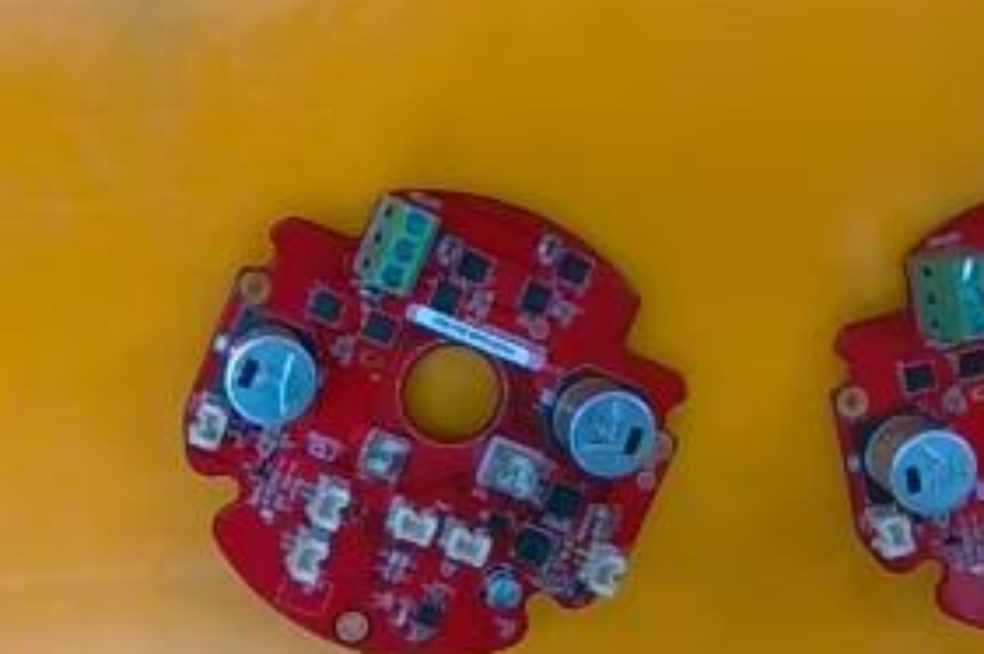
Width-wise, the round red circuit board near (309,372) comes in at 4 in.
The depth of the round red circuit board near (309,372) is 10 in.
